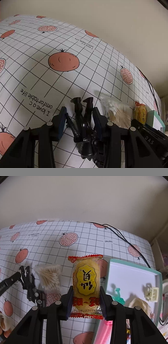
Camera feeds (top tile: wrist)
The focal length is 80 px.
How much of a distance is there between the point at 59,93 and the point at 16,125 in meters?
0.099

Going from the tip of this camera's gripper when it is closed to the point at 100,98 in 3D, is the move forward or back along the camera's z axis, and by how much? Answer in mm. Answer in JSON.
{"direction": "forward", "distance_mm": 32}

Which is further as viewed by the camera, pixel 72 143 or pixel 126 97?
pixel 126 97

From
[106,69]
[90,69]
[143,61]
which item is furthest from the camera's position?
[143,61]

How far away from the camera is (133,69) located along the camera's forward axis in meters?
0.277

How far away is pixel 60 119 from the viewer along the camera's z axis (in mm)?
78

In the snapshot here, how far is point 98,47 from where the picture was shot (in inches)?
9.70

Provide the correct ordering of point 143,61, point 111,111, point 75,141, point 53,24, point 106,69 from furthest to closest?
point 143,61 → point 53,24 → point 106,69 → point 111,111 → point 75,141

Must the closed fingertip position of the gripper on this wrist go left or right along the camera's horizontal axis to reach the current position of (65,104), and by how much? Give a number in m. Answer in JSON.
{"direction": "left", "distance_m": 0.023}

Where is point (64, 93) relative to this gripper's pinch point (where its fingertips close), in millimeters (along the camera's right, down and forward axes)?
(-26, -26, 11)

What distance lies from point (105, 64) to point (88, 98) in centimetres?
12.7

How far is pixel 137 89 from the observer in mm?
233

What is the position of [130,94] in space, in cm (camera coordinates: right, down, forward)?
(13.6, 3.0, 20.4)

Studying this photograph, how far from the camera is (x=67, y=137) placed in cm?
10.6

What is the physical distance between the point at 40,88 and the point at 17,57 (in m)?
0.109

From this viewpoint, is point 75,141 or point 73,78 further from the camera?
point 73,78

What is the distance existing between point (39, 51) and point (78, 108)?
0.513 ft

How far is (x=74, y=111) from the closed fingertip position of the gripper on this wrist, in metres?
0.010

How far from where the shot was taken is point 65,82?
0.149 m

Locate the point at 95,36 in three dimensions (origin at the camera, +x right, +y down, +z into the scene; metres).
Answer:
(0.049, -0.193, 0.281)

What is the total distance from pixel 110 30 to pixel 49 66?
32.3 cm

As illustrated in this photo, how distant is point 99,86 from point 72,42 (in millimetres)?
150

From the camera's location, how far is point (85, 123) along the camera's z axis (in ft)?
0.352

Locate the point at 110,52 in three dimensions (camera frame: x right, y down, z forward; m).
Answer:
(0.099, -0.116, 0.263)

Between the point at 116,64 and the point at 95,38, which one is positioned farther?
the point at 95,38

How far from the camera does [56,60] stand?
0.164 m

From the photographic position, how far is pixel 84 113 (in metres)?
0.123
